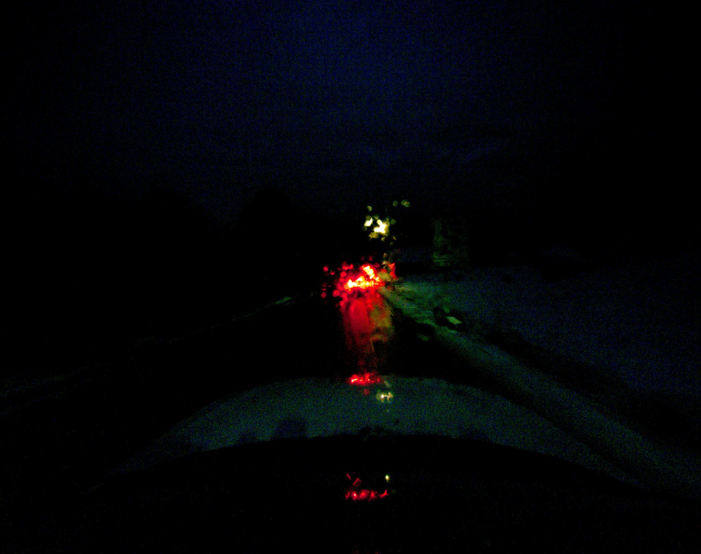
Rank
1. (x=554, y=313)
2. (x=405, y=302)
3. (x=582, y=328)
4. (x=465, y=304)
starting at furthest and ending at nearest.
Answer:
(x=405, y=302), (x=465, y=304), (x=554, y=313), (x=582, y=328)

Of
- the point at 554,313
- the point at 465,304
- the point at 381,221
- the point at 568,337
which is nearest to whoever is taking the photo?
the point at 568,337

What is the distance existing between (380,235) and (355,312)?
1659cm

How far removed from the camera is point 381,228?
87.4ft

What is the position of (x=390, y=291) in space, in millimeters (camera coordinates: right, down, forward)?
(2935, 1358, 22016)

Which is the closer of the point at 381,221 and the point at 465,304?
the point at 465,304

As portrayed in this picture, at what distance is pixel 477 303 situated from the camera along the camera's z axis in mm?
13225

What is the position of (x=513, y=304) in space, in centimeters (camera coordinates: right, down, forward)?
(728, 132, 1209)

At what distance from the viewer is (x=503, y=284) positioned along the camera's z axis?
67.0 feet

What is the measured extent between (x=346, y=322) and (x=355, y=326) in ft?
2.32

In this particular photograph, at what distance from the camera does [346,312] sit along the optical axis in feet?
37.3

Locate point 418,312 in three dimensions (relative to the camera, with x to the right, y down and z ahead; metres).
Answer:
(2.58, 1.49, 10.68)

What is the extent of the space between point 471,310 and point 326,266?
63561mm

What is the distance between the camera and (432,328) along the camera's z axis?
310 inches

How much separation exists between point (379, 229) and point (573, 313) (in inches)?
757

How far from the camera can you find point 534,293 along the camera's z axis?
1431 centimetres

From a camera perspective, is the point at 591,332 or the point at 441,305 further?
the point at 441,305

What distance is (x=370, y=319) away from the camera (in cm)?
931

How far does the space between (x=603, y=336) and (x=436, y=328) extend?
4.01 metres

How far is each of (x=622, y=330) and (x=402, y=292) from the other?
1500 centimetres

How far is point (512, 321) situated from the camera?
908 centimetres

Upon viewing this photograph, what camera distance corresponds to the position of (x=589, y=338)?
657cm
